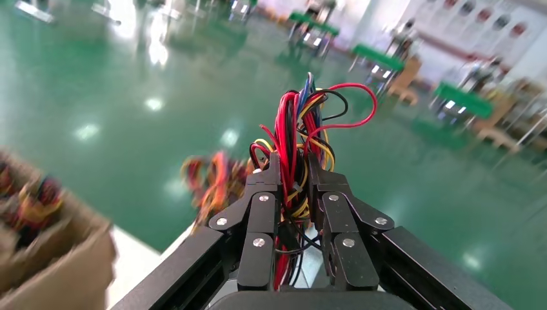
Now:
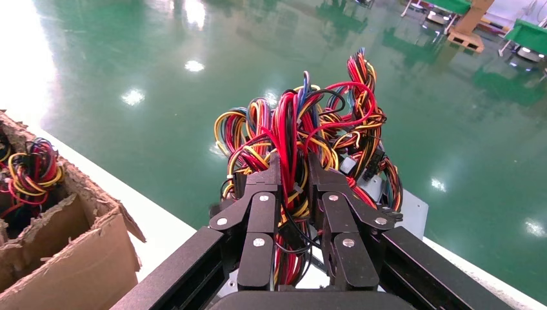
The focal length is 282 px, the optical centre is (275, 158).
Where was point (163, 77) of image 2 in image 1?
[125, 114]
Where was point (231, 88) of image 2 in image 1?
[192, 127]
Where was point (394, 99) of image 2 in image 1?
[342, 142]
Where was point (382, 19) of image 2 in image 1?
[333, 71]
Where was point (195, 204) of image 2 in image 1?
[152, 239]
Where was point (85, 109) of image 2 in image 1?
[41, 142]
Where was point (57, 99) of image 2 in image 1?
[9, 131]
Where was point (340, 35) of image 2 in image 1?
[297, 83]
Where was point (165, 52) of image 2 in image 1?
[128, 90]
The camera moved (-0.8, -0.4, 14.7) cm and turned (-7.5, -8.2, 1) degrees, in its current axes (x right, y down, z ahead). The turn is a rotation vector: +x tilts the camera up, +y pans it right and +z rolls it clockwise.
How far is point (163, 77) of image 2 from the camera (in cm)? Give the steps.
Match in image 1: (125, 114)
Lens distortion: small
Without the rotation = (125, 114) rotated by (7.5, 8.2, -1) degrees = (169, 81)
Parallax in x = 169 - 163 = 6 px, too small to triangulate
Estimated depth ~ 217.3 cm
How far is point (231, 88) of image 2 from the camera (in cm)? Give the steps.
Match in image 1: (192, 127)
Lens distortion: small
Without the rotation = (192, 127) rotated by (7.5, 8.2, -1) degrees = (232, 92)
Parallax in y = 92 - 88 = 4 px, too small to triangulate
Estimated depth ~ 229.6 cm
